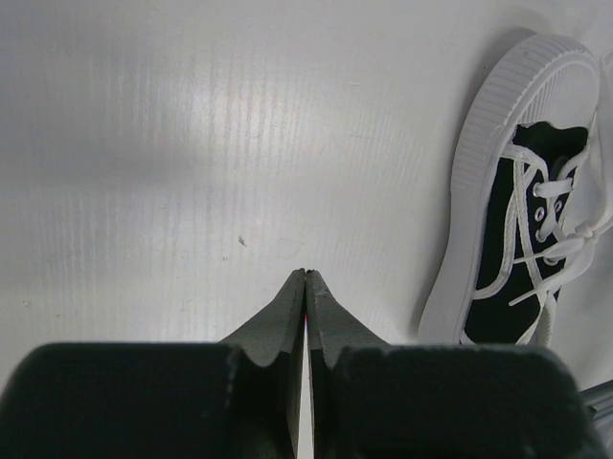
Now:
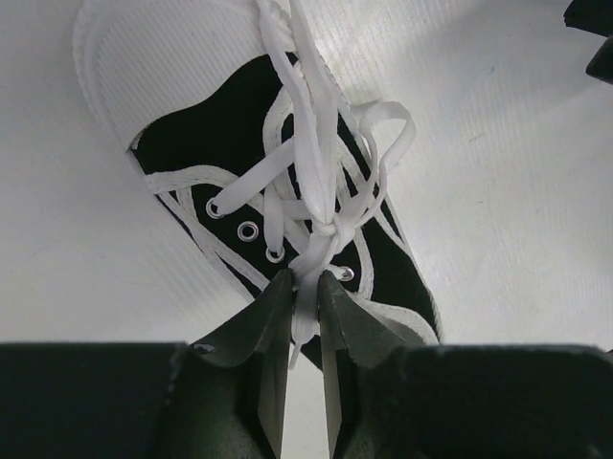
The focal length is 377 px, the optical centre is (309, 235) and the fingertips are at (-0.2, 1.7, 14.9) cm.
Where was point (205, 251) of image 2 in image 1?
[515, 211]
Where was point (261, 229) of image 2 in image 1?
[543, 217]
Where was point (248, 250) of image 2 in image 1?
[532, 225]
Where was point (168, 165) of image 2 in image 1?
[536, 150]
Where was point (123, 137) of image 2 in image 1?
[526, 116]
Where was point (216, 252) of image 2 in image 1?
[517, 216]
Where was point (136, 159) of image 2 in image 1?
[516, 132]
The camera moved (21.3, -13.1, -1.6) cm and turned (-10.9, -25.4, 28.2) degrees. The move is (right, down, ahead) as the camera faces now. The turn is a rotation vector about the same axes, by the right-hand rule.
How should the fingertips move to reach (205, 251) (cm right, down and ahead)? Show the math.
Same point in image 1: (515, 211)
Lens distortion: small
With the camera's turn undone = (515, 211) rotated by (10.9, 25.4, -28.2) degrees = (762, -98)
Shift in x = 762 - 205 = 557 px
Pixels from centre = 762 - 309 = 453 px
Depth = (focal length * move right - pixels from centre * move ahead) / shift = (377 * 21.3 - 453 * (-1.6)) / 557 = (8030.1 - (-724.8)) / 557 = 8754.9 / 557 = 15.7 cm
Right of the camera = (x - centre x) * depth / focal length = (205 - 309) * 15.7 / 377 = -4.3 cm
Down from the camera = (y - centre y) * depth / focal length = (251 - 235) * 15.7 / 377 = 0.7 cm
From the fingertips = (right, down, depth) - fingertips = (-4.3, 0.7, 15.7) - (-0.2, 1.7, 14.9) = (-4.1, -1.0, 0.8) cm
Between the fingers? maybe
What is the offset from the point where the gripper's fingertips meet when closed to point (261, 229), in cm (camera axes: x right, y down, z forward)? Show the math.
Same point in image 1: (543, 217)
Lens distortion: small
With the camera's turn undone = (543, 217) rotated by (10.9, 25.4, -28.2) degrees = (828, -127)
Shift in x = 828 - 261 = 567 px
Pixels from centre = 828 - 309 = 519 px
Depth = (focal length * move right - pixels from centre * move ahead) / shift = (377 * 21.3 - 519 * (-1.6)) / 567 = (8030.1 - (-830.4)) / 567 = 8860.5 / 567 = 15.6 cm
Right of the camera = (x - centre x) * depth / focal length = (261 - 309) * 15.6 / 377 = -2.0 cm
Down from the camera = (y - centre y) * depth / focal length = (229 - 235) * 15.6 / 377 = -0.2 cm
From the fingertips = (right, down, depth) - fingertips = (-2.0, -0.2, 15.6) - (-0.2, 1.7, 14.9) = (-1.8, -1.9, 0.7) cm
Between the fingers? no
